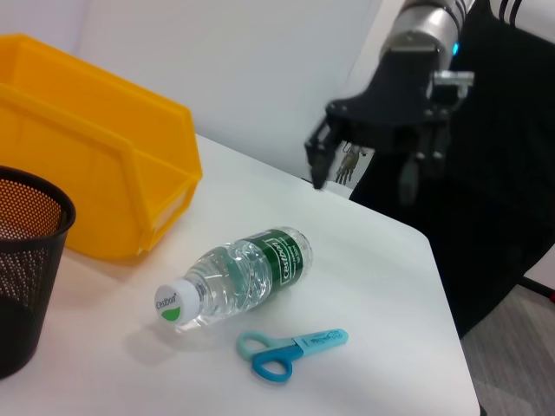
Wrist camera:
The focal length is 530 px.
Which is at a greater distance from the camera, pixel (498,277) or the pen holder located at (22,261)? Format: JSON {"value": "pixel (498,277)"}
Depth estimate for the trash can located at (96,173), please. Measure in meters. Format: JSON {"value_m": 0.41}
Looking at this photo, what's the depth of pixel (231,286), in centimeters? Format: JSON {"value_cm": 42}
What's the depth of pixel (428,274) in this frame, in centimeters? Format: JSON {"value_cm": 71}
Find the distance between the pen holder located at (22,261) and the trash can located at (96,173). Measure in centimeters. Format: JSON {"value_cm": 14}
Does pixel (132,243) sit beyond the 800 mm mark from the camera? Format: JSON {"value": false}
